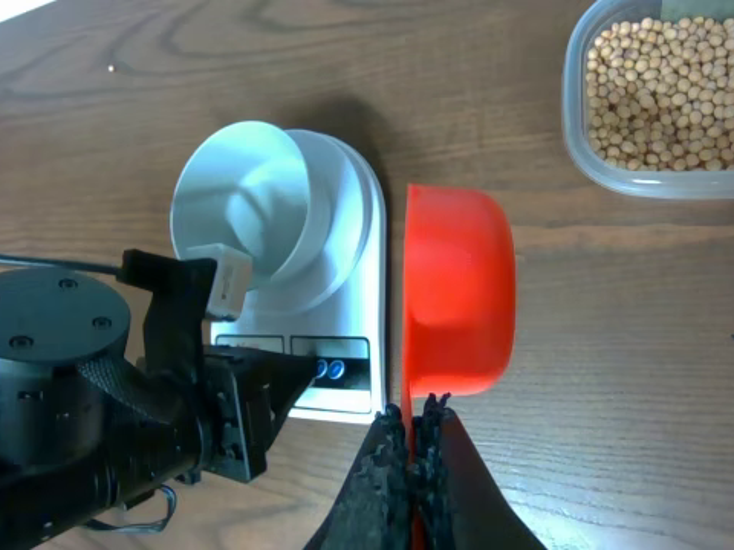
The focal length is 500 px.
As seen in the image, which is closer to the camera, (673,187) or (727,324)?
(673,187)

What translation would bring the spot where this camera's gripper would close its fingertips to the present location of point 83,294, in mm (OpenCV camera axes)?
(-122, -26, 116)

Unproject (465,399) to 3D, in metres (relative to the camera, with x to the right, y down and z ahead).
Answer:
(0.069, 0.086, 0.339)

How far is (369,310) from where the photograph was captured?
35.7 cm

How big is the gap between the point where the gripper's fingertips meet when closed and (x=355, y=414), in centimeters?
27.4

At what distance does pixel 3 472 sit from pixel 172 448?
75 millimetres

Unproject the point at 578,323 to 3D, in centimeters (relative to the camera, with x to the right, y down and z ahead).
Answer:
(13.7, 3.1, 31.2)

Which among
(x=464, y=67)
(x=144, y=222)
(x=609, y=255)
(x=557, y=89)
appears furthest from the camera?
(x=144, y=222)

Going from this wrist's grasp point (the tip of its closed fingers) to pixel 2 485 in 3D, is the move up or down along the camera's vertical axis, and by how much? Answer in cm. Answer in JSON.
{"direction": "down", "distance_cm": 4.6}

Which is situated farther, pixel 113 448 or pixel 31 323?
pixel 113 448

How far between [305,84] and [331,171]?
0.118 m

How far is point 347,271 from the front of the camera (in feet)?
1.176

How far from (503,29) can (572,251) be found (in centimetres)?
17.4

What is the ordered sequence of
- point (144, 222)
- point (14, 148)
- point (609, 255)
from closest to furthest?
point (609, 255) → point (144, 222) → point (14, 148)

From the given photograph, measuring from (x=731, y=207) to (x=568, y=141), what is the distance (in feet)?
0.381

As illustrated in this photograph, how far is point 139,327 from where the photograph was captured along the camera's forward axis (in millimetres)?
489

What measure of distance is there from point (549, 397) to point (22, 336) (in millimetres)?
280

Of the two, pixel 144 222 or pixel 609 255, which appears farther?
pixel 144 222

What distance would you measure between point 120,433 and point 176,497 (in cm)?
24.3

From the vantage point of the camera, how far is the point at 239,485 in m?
0.416

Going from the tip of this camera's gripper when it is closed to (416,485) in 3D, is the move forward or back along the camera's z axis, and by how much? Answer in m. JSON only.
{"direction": "back", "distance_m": 0.023}

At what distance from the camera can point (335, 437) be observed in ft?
1.250

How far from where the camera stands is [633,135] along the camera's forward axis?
0.260 metres

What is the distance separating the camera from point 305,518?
38.5cm

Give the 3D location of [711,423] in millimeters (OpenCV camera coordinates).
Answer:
(200, 86, 272)

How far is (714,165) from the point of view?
24.2 cm

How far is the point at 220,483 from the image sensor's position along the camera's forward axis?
0.425m
